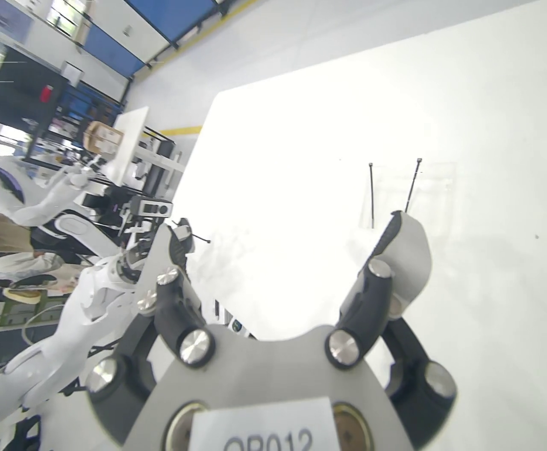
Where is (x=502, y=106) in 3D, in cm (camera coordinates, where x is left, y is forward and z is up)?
(-27.4, 23.4, 13.1)

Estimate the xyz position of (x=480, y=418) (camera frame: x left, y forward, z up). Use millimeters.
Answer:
(-195, 181, -197)

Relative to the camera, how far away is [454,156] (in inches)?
9.87

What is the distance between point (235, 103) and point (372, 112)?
0.419 meters

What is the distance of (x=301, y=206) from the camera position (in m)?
0.366

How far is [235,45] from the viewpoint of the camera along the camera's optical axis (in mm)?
1890

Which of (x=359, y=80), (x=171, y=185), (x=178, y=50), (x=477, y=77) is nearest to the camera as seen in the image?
(x=477, y=77)

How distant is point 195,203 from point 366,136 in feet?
1.599

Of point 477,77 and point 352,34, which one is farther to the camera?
point 352,34

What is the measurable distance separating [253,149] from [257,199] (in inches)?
5.54

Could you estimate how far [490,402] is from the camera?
7.11 inches

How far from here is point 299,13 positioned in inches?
57.25

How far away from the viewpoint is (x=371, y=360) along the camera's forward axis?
9.59 inches

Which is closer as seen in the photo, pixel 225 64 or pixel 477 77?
pixel 477 77

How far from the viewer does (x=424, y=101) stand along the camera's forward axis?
0.937 feet

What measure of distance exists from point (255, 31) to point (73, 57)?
12.654 ft

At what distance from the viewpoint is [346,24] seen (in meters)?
1.194
